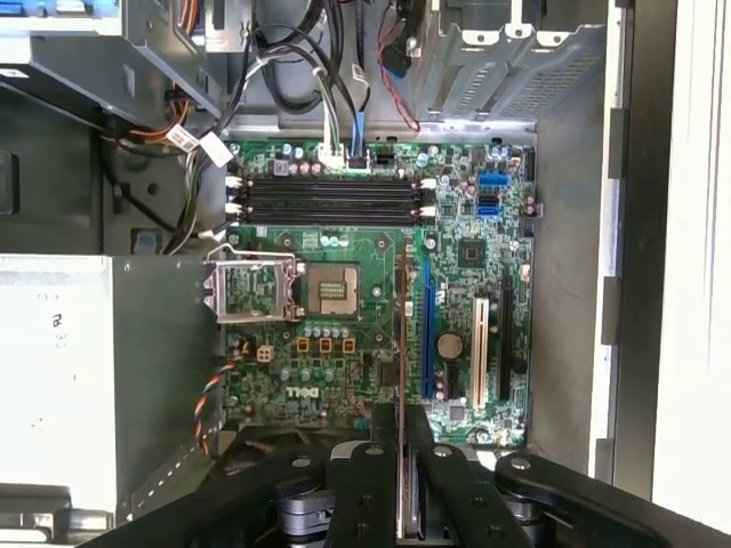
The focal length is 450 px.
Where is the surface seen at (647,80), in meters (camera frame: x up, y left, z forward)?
(0.087, -0.123, 0.196)

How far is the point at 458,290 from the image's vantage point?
0.355 meters

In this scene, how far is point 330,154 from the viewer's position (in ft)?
1.087

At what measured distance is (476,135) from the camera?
1.163 ft

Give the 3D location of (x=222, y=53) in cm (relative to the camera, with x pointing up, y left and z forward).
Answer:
(16.8, 10.7, 33.4)

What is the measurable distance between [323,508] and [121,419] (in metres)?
0.174

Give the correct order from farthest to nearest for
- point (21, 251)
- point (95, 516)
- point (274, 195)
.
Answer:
point (274, 195) → point (21, 251) → point (95, 516)

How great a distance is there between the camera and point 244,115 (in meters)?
0.359

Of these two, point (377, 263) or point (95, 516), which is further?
point (377, 263)

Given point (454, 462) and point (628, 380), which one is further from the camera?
point (628, 380)

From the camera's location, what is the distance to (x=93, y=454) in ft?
0.742

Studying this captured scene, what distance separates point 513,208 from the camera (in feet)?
1.159

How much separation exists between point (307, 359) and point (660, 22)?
301 mm

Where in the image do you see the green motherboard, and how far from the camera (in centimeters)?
[342, 353], 36.4 centimeters

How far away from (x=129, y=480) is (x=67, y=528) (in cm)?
3.2

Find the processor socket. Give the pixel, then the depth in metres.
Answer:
[326, 287], 0.360 metres

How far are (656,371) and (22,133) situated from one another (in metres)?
0.389

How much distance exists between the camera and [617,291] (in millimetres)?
206

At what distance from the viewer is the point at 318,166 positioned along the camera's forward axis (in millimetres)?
342
